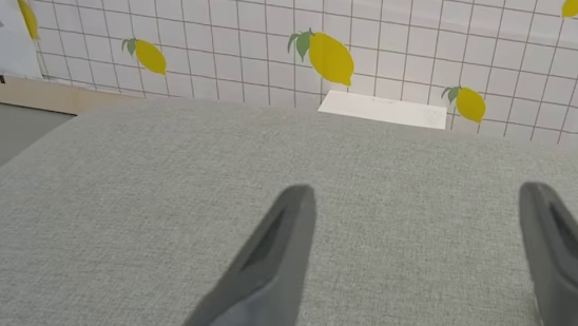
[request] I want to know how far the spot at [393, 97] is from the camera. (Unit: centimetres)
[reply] 93.4cm
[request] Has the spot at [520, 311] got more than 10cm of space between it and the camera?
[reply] yes
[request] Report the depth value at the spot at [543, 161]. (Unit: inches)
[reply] 14.2in
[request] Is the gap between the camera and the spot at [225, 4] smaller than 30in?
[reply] no
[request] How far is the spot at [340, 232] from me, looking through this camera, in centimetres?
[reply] 30.0cm
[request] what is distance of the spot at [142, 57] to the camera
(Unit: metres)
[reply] 1.051m
